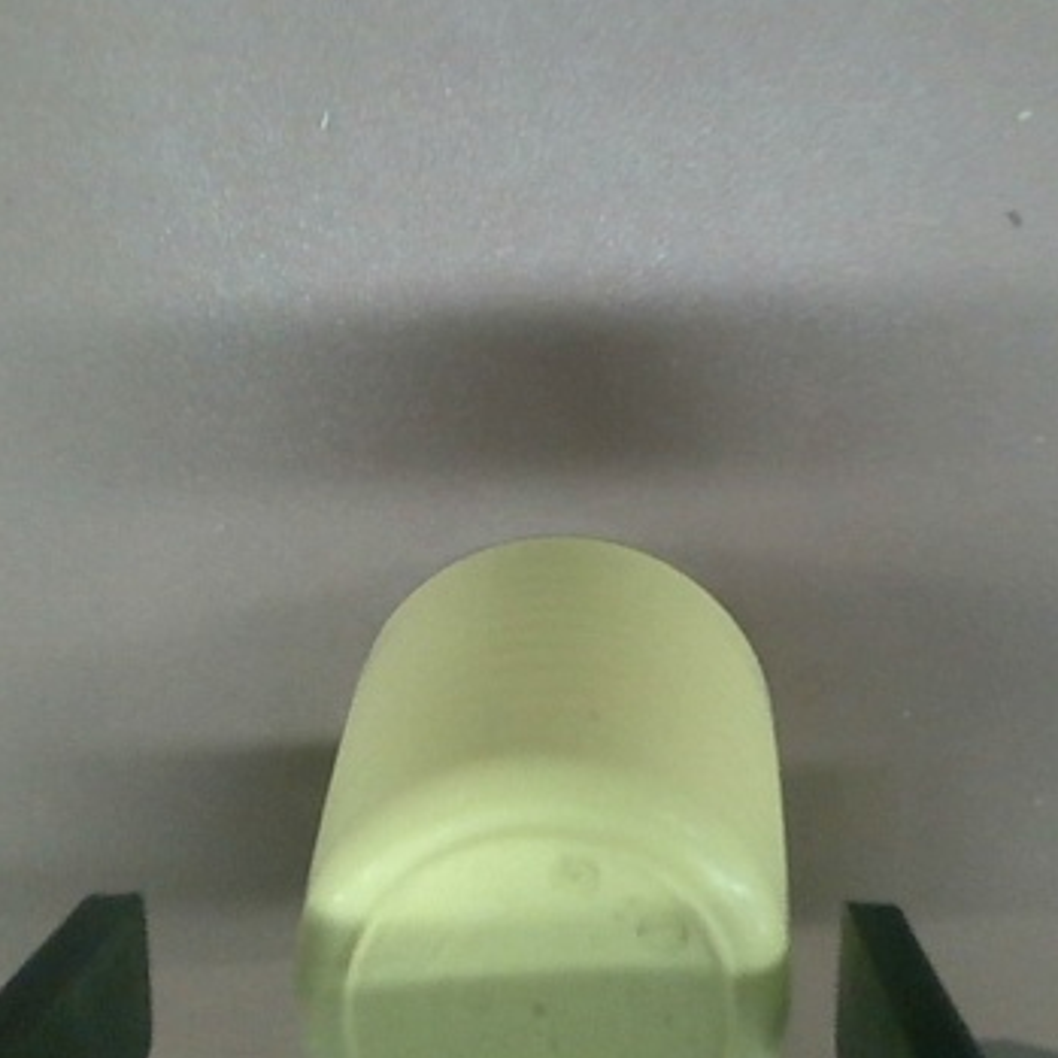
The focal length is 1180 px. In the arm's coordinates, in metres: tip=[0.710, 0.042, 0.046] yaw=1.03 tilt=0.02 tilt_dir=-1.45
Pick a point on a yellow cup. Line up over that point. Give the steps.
Yellow cup: at (547, 923)
Where the gripper would land: (506, 931)
Offset right in the picture ≈ 0.007 m
Offset up in the picture ≈ 0.021 m
Picture right, in the arm's axes = (cos(yaw), sin(yaw)) = (cos(1.03), sin(1.03)) = (0.515, 0.857)
Picture up, in the arm's axes = (-sin(yaw), cos(yaw)) = (-0.857, 0.515)
Move = offset right · picture right + offset up · picture up = 0.007 · (0.515, 0.857) + 0.021 · (-0.857, 0.515) = (-0.014, 0.017) m
Target = tip + move = (0.710, 0.042) + (-0.014, 0.017) = (0.696, 0.059) m
Length of the move = √((-0.014)² + 0.017²) = 0.022 m
Lined up already (within 0.02 m)? 0.022 ≥ 0.02, so no
